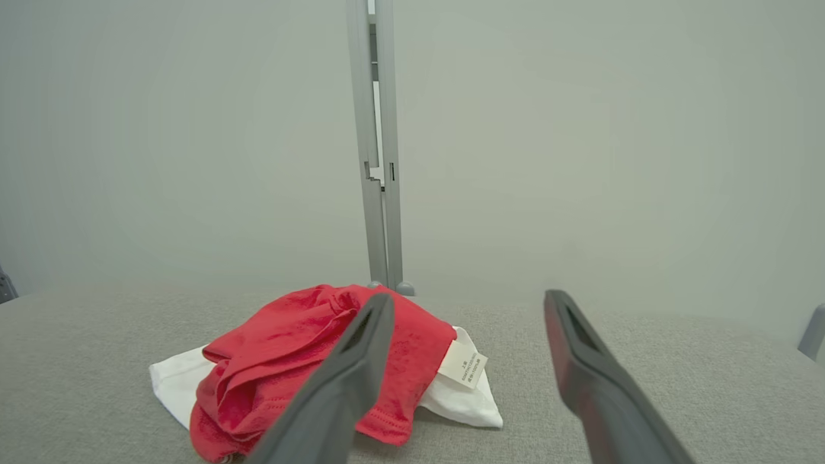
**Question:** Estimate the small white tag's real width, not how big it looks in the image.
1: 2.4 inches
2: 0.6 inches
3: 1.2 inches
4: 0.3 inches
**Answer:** 3

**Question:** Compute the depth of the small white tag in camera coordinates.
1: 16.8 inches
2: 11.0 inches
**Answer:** 2

